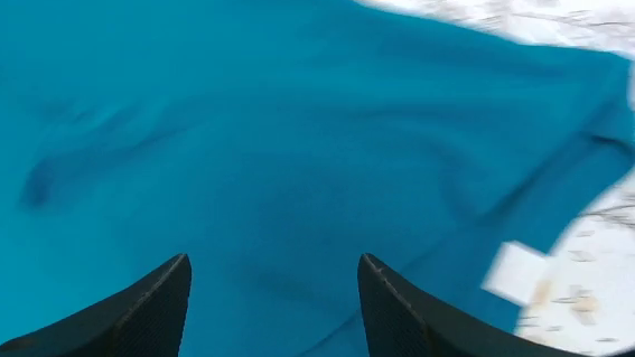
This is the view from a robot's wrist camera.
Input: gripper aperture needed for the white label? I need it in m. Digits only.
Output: 0.024
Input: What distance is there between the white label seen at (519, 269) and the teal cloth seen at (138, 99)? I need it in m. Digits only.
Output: 0.210
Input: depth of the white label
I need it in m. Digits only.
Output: 0.216
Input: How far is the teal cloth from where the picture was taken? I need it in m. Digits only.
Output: 0.227
